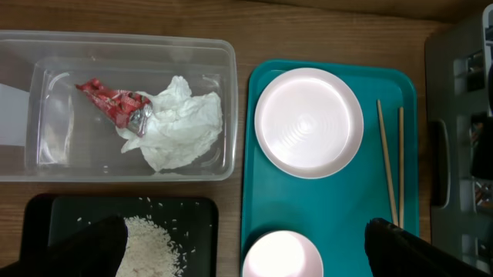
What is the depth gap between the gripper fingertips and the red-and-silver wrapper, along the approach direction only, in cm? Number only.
27.1
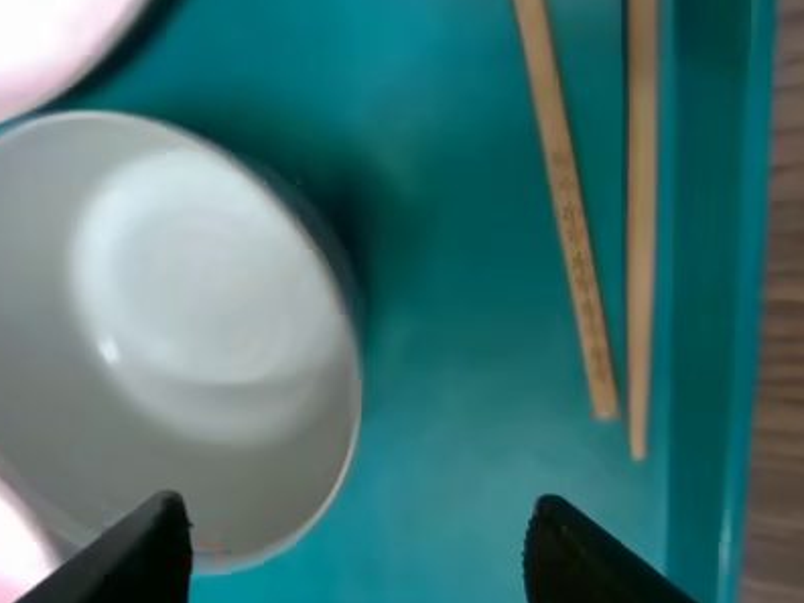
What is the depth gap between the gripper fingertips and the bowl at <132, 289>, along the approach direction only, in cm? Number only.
11.6
